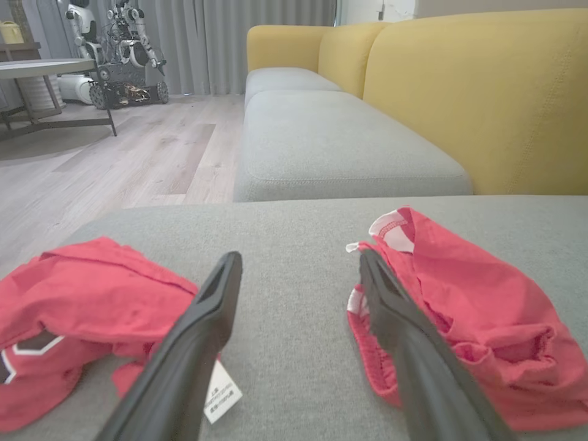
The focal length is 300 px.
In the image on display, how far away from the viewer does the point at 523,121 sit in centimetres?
61.7

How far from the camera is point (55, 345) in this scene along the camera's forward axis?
189mm

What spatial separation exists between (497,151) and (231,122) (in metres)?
2.061

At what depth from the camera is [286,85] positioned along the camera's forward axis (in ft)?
5.703

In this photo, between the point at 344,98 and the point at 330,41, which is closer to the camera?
the point at 344,98

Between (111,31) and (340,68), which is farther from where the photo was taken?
(111,31)

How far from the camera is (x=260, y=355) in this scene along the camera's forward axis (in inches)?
9.19

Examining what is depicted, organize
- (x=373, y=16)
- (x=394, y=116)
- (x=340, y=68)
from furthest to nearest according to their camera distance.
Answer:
(x=373, y=16) > (x=340, y=68) > (x=394, y=116)

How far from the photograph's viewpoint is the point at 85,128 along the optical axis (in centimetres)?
219.2

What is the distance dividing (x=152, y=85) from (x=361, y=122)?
276.1 centimetres

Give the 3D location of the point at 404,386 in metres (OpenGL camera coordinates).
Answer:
(0.027, -0.041, -0.070)

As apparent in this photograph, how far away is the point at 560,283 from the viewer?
297 millimetres

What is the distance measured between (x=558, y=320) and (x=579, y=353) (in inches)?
1.41

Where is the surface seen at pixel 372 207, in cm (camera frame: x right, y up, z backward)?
(12.0, 1.9, -45.3)

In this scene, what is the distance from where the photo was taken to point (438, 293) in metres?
0.218

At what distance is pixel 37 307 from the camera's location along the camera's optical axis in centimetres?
19.0

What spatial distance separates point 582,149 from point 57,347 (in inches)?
35.59

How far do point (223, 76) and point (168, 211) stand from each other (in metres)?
3.460

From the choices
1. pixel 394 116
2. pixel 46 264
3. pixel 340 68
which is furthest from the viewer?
pixel 340 68

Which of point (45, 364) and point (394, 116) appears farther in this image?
point (394, 116)

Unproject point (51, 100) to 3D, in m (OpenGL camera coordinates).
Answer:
(-2.064, 1.028, -2.544)

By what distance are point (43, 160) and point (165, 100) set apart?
5.439ft

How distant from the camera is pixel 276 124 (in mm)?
923
